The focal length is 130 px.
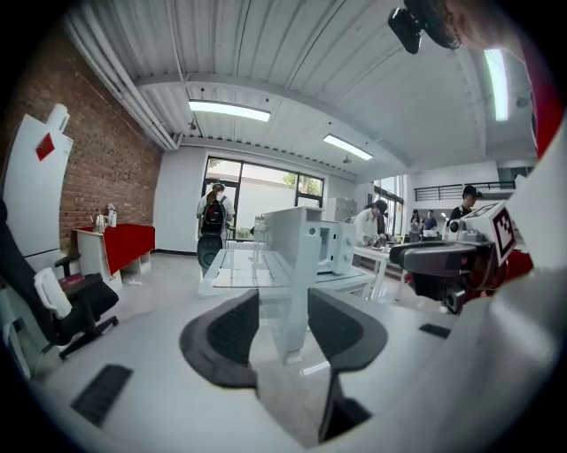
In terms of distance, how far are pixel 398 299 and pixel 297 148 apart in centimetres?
380.0

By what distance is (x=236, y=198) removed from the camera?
11.136 feet

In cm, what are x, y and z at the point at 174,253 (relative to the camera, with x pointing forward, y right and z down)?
(275.8, -271.6, 72.2)

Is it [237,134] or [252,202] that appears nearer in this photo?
[237,134]

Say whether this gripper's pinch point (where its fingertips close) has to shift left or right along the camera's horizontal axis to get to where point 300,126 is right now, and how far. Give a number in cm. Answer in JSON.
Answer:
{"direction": "right", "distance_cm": 32.4}

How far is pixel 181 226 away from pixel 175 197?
0.729 metres

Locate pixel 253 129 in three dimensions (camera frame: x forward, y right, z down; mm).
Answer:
(2453, -638, -2027)

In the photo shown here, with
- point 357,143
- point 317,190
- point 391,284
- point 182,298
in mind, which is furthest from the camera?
point 317,190

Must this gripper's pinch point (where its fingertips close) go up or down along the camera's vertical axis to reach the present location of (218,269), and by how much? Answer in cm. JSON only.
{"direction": "down", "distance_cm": 15.4}

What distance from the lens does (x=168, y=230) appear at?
268.9cm

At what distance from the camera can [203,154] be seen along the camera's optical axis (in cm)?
284.6

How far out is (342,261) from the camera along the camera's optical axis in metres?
0.586

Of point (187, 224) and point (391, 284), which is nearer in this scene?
point (391, 284)

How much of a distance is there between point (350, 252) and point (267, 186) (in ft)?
11.167

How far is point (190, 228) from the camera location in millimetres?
2888

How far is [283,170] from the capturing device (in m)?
3.786

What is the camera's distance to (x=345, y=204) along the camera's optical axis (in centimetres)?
372.7

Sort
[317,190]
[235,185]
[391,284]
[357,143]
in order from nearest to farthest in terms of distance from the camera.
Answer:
[391,284], [357,143], [235,185], [317,190]

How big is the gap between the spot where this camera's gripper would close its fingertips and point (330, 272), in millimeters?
592

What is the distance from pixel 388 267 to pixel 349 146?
2794mm

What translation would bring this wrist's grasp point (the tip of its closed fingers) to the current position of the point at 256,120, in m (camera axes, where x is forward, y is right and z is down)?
(2.065, -0.538, -2.071)

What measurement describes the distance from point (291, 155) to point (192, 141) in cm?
262.3

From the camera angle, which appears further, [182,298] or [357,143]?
[357,143]

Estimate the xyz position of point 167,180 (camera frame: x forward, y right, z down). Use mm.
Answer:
(2576, -2840, -1098)

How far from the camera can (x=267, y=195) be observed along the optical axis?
3.680 meters

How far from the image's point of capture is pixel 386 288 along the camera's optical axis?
1911 mm

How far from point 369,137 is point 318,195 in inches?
95.67
